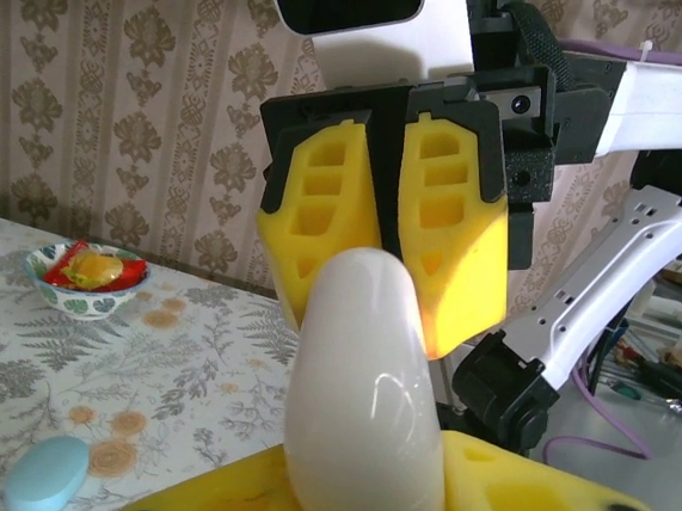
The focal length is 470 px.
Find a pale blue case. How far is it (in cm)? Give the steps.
Pixel: (43, 476)
Endpoints: (23, 455), (70, 500)
Apparent size = √((70 − 23)² + (500 − 455)²) = 65 px
True size ≈ 4.5 cm
Depth = focal length × true size / apparent size = 470 × 4.5 / 65 = 32.5 cm
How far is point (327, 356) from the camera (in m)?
0.065
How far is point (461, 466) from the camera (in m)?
0.073
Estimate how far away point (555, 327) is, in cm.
40.2
